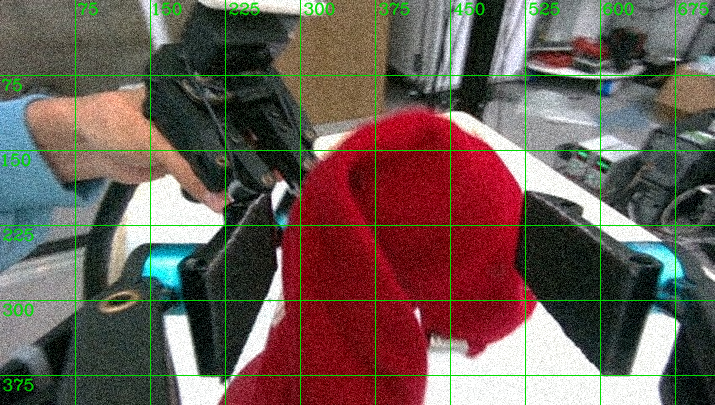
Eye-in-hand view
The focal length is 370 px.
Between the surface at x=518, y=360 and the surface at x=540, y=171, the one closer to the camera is the surface at x=518, y=360.
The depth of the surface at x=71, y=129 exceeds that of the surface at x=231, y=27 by 34 mm.
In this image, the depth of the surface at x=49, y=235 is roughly 1347 mm.
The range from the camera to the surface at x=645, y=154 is 1365 mm.
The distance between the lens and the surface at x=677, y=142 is 1254 mm.
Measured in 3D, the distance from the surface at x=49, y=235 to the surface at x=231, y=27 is 1606 mm.
